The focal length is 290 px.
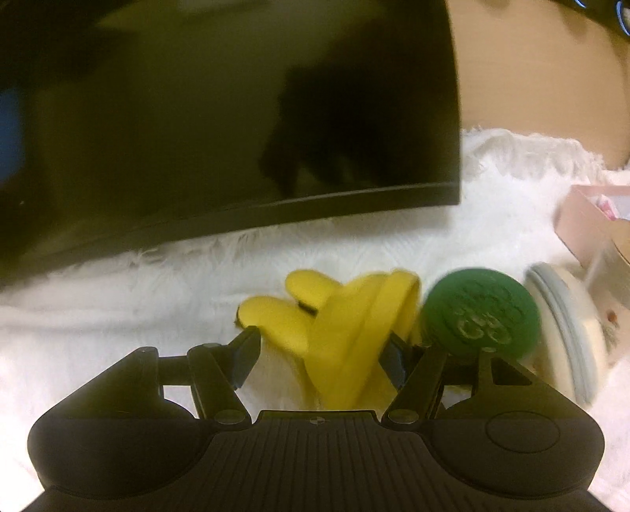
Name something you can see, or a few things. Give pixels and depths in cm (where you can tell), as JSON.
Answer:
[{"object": "yellow soft toy", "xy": [347, 327], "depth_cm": 12.3}, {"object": "pale round tin", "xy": [567, 335], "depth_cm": 10.2}, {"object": "green jar lid", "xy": [478, 315], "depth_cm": 11.1}, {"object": "pink box", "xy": [587, 220]}, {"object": "white furry cover", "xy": [118, 291], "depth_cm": 21.6}, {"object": "black monitor", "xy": [221, 130], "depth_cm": 17.1}]

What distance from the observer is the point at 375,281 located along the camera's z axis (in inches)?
5.22

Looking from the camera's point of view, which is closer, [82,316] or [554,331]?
[554,331]

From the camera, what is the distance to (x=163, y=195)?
195mm

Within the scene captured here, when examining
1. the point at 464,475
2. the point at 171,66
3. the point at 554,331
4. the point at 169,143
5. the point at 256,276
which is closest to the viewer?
the point at 464,475

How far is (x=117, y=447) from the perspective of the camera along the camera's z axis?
4.4 cm

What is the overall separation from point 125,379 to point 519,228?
0.339 meters

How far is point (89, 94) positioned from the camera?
0.457 ft

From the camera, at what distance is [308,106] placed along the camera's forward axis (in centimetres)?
16.5

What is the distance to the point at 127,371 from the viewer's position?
71mm

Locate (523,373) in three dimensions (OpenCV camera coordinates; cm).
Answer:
(6.0, 3.2, 6.8)

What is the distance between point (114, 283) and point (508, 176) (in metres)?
0.403

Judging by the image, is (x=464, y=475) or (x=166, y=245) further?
(x=166, y=245)

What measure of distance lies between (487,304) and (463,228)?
0.544 ft

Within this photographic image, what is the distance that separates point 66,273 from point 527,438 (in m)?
0.363

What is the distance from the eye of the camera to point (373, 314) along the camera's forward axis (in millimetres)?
121

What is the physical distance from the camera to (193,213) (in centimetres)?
20.4

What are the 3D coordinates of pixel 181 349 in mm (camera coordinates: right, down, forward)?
(-82, 52, 159)
